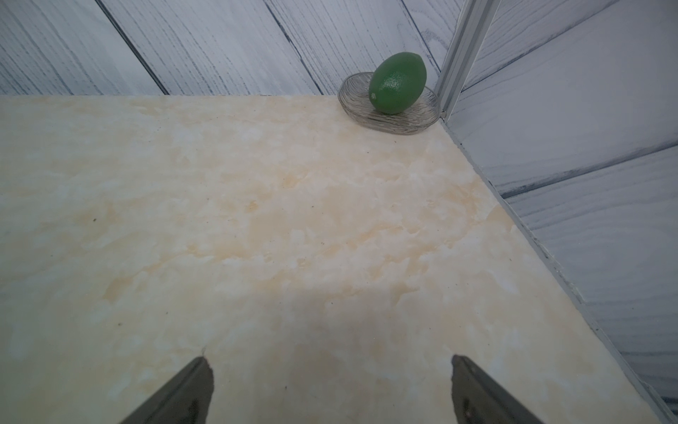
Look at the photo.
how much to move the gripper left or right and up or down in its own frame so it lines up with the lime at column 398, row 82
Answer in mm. Right by 74 millimetres, up by 102 millimetres
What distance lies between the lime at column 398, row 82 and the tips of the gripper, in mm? Approximately 298 millimetres
